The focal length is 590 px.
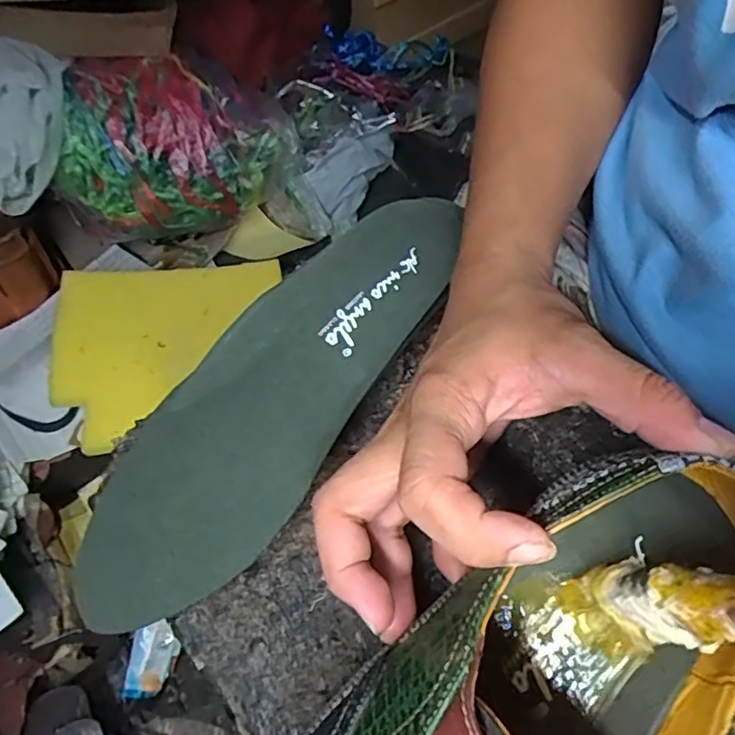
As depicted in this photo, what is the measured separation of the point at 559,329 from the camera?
0.702ft

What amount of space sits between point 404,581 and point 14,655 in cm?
56.8

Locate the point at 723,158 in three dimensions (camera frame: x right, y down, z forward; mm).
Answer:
(139, -82, 224)

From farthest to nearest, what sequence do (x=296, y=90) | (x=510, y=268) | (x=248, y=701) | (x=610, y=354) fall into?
(x=296, y=90) > (x=248, y=701) > (x=510, y=268) > (x=610, y=354)

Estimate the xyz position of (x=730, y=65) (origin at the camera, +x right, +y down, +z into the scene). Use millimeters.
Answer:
(117, -97, 185)

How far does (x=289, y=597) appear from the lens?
0.966ft

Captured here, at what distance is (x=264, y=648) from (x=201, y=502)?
77 millimetres

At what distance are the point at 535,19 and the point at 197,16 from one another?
53.9cm

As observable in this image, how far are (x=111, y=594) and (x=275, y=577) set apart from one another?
3.13 inches

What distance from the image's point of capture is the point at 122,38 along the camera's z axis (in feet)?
2.240

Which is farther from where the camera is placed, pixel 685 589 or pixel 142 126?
pixel 142 126

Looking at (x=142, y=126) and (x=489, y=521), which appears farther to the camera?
(x=142, y=126)

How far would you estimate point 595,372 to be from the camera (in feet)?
0.656

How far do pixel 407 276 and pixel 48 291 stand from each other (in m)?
0.690

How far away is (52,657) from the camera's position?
0.641 meters

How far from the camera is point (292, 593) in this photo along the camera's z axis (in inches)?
11.61

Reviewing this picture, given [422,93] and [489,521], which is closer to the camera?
[489,521]

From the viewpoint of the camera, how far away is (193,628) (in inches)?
11.77

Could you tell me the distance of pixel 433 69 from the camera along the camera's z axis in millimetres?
948

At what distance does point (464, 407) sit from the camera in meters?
0.209

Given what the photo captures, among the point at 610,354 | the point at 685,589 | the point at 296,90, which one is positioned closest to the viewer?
the point at 685,589

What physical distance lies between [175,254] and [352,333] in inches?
24.62

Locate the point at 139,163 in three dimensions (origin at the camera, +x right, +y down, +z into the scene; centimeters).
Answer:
(-26.7, -24.0, 71.4)
